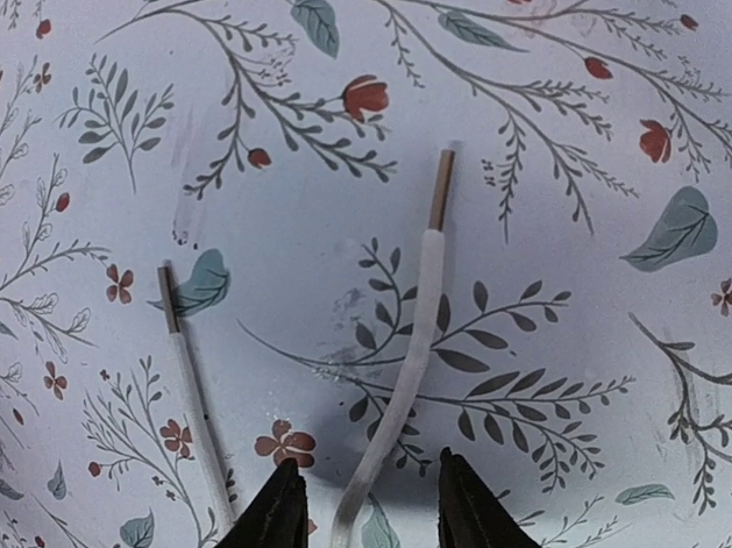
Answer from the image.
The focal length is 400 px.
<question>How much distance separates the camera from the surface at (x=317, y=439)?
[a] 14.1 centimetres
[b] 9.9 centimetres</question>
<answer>b</answer>
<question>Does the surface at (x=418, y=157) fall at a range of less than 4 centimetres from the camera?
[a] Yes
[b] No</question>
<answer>b</answer>
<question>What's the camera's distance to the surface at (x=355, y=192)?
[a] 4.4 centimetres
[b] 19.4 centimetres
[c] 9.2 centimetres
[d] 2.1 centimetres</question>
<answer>c</answer>
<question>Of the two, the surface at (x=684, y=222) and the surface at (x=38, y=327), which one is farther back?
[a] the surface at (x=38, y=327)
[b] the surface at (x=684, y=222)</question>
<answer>a</answer>
